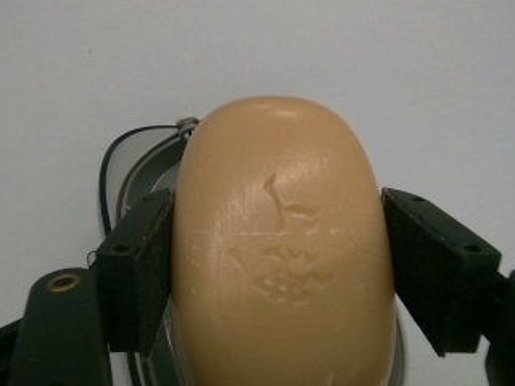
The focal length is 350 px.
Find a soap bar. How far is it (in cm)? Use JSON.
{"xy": [282, 274], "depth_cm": 7.5}
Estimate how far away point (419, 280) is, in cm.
7.8
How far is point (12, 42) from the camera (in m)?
0.227
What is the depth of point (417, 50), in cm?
24.5
